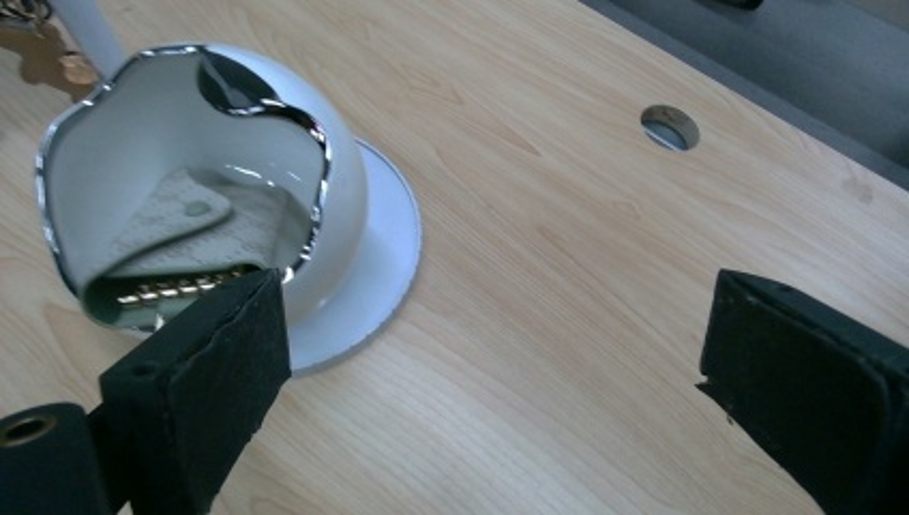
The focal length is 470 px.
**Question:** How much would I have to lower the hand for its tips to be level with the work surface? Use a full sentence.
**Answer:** To bring its tips level with the work surface, the hand must descend 6.1 inches.

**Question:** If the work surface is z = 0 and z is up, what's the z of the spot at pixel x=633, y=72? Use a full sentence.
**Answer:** The spot at pixel x=633, y=72 is 0.0 inches above the work surface.

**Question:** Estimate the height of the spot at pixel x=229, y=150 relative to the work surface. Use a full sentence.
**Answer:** Relative to the work surface, the height of the spot at pixel x=229, y=150 is 1.8 inches.

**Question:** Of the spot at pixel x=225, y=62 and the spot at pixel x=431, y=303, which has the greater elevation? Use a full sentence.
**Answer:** The one that's higher is the spot at pixel x=225, y=62.

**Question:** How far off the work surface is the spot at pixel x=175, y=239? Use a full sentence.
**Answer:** Measured up from the work surface, the spot at pixel x=175, y=239 is at 3.4 inches.

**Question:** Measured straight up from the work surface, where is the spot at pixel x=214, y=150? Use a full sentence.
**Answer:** The spot at pixel x=214, y=150 is 1.8 inches above the work surface.

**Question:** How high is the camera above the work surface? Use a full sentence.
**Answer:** The lens's height over the work surface is 10.1 inches.

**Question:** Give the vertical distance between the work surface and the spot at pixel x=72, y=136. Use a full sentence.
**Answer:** Measured up from the work surface, the spot at pixel x=72, y=136 is at 3.2 inches.

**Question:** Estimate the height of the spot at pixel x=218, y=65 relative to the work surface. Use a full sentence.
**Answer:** Relative to the work surface, the height of the spot at pixel x=218, y=65 is 4.7 inches.

